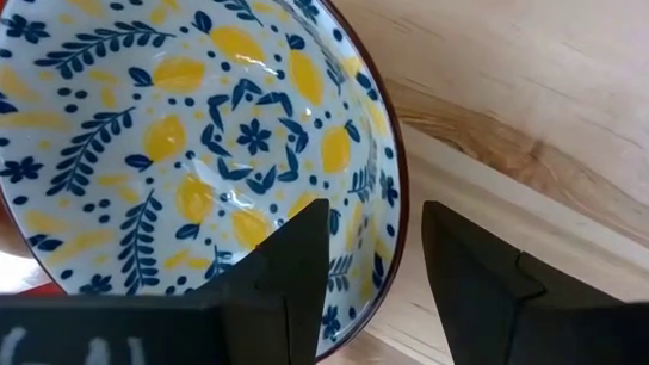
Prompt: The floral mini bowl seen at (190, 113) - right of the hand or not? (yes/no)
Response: no

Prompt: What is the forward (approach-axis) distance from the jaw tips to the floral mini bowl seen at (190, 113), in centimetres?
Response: 4.1cm

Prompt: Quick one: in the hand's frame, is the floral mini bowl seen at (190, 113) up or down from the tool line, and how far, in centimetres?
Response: up by 2.1cm

